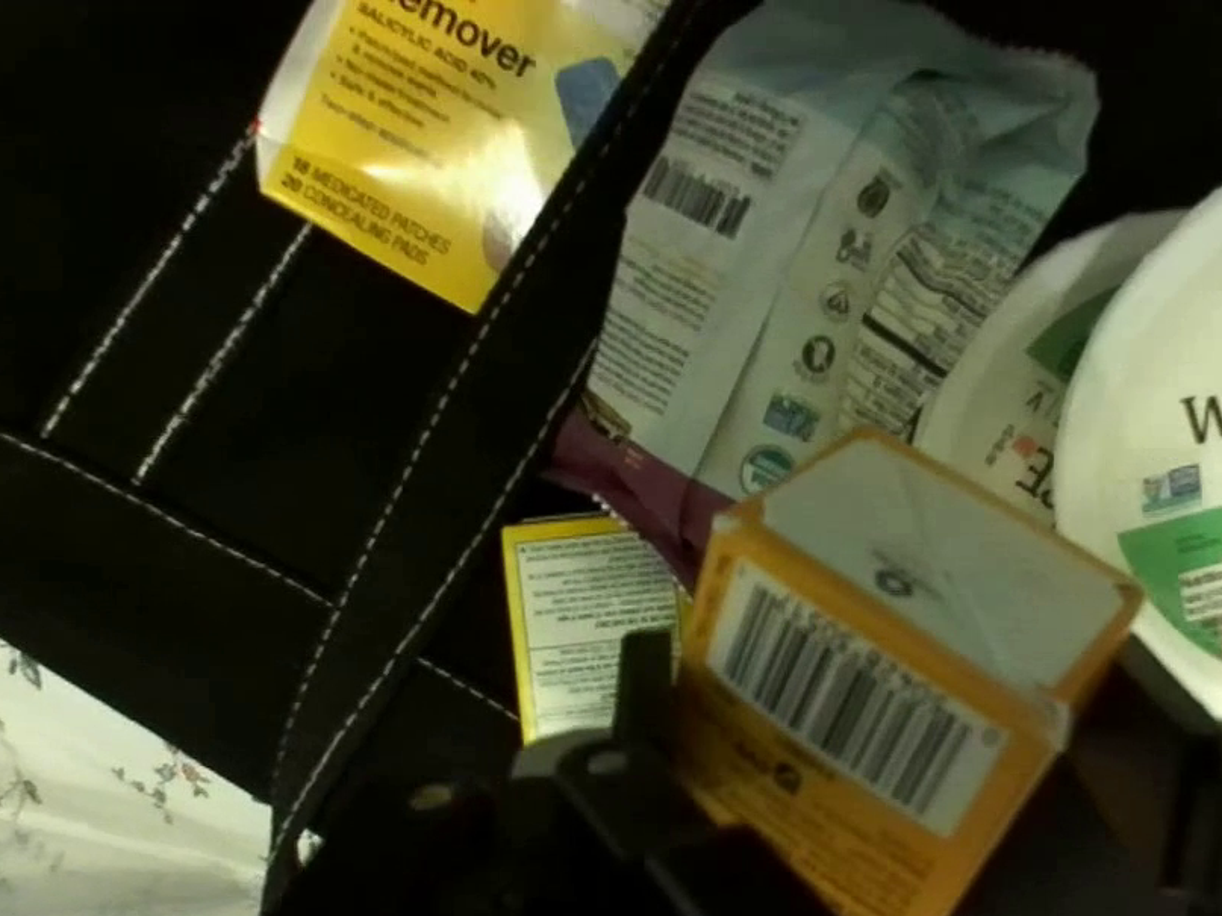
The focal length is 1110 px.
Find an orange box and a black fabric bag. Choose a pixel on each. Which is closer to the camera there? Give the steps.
Orange box: pixel (907, 626), depth ≈ 14.4 cm
Black fabric bag: pixel (100, 312), depth ≈ 28.7 cm
Depths: 14.4 < 28.7
Closer to the camera: orange box
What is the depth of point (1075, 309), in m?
0.26
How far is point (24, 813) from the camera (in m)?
0.45
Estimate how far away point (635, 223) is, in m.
0.24
